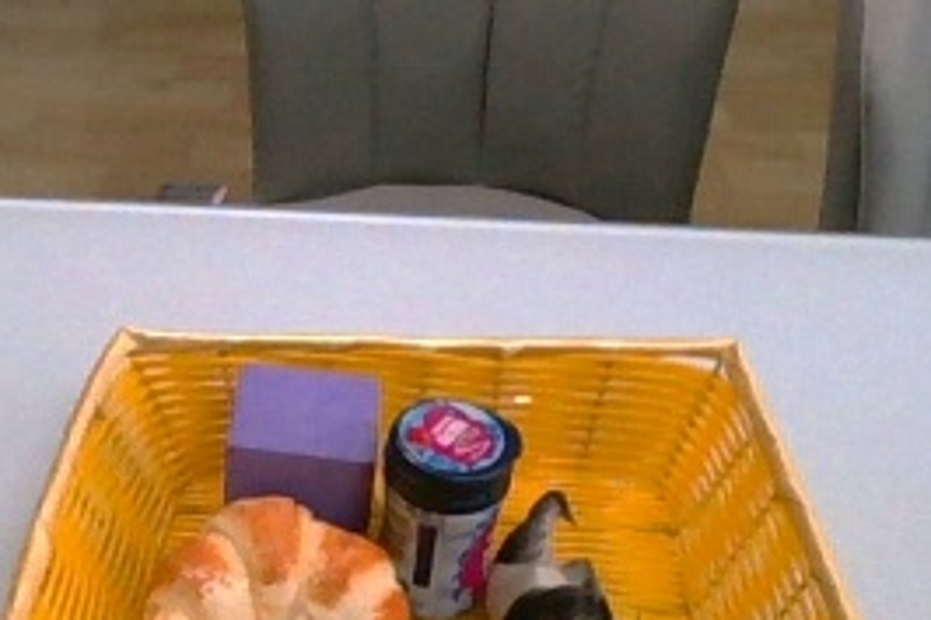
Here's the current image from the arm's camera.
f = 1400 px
Horizontal centring requires the purple block at (x=306, y=429) to move toward the right.
Measured along the camera's axes, the move that sends the croissant at (x=274, y=586) to where the purple block at (x=306, y=429) is comes to 0.4 in right, 2.1 in up and 1.6 in forward.
